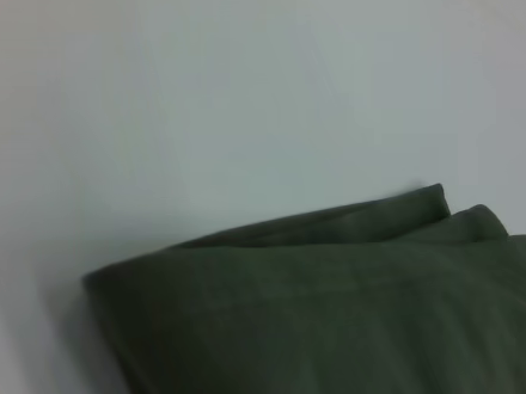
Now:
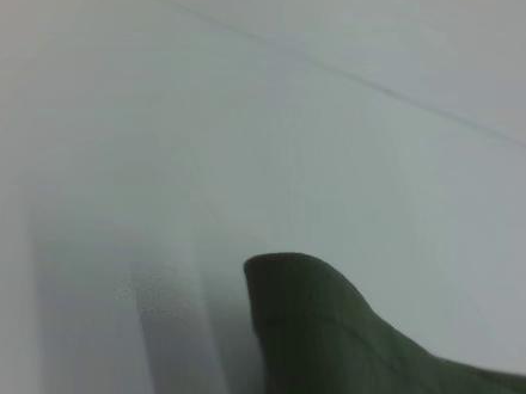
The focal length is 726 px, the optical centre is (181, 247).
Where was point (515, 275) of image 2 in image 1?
[405, 94]
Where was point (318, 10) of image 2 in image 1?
out of view
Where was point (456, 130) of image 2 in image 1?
out of view
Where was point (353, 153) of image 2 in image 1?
out of view
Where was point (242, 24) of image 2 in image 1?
out of view
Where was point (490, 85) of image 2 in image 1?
out of view
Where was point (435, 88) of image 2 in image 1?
out of view
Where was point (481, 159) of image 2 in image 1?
out of view
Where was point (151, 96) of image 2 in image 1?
out of view
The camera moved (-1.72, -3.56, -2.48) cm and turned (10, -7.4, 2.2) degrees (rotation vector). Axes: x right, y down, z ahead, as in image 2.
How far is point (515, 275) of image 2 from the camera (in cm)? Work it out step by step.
Match in image 1: (405, 94)
Lens distortion: small
Corrected for the turn = (405, 94) rotated by (-10, 7.4, -2.2) degrees = (502, 208)
Disparity in y = 208 - 275 = -67 px
Pixels from centre = 208 - 247 = -39 px
Depth = (focal length · move down - pixels from centre · move ahead) / disparity = (726 · (-3.56) - (-39) · (-2.48)) / (-67) = (-2584.56 - 96.72) / (-67) = -2681.28 / (-67) = 40.0 cm
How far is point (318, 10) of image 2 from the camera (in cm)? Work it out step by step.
Match in image 1: out of view, so can't triangulate
Estimated depth ≈ 42.0 cm
